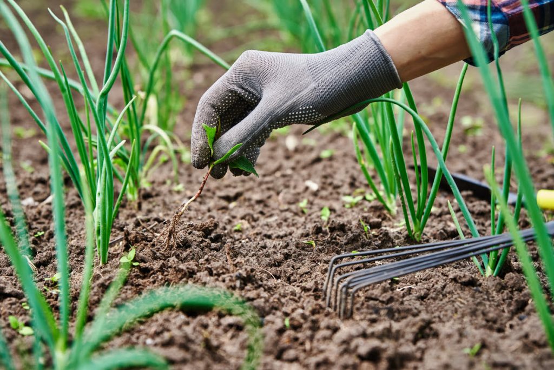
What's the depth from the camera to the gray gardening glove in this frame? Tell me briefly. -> Close to 633 millimeters.
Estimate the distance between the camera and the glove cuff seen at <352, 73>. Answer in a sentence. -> It's 619 millimeters away.
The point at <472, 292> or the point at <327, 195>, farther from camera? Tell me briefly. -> The point at <327, 195>, I'd say.
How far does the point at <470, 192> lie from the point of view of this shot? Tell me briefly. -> About 812 millimeters.
